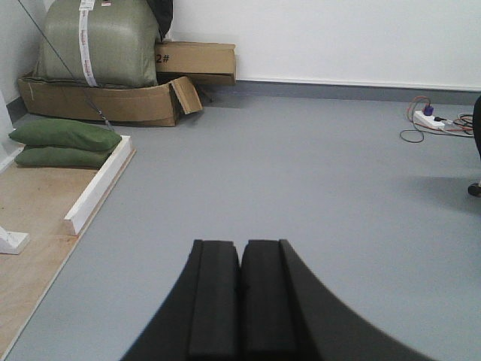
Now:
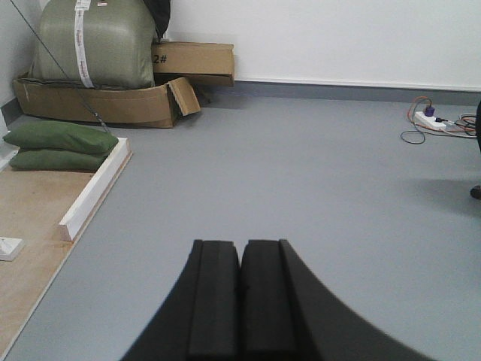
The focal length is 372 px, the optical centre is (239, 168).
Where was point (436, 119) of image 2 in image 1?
[435, 119]
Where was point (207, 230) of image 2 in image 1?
[209, 225]
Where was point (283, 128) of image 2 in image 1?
[284, 127]
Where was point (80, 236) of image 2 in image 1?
[85, 231]
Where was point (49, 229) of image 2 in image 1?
[55, 224]
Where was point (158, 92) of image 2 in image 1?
[161, 91]
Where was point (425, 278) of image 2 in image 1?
[422, 272]
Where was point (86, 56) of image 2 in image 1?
[90, 55]
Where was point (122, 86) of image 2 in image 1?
[126, 85]
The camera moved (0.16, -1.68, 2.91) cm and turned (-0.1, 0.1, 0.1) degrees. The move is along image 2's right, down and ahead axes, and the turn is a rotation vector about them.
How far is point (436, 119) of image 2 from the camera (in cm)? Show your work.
Same point in image 1: (435, 119)
Lens distortion: small
Without the rotation = (435, 119) rotated by (0.1, -0.1, -0.1) degrees = (434, 118)
Disparity in x = 434 - 436 = -2 px, too small to triangulate
Depth by eye: about 228.2 cm
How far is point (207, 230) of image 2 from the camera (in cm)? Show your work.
Same point in image 1: (209, 225)
Lens distortion: small
Without the rotation = (209, 225) rotated by (0.1, -0.1, -0.1) degrees = (208, 224)
Disparity in y = 224 - 230 = -6 px, too small to triangulate
Depth by eye: about 144.9 cm
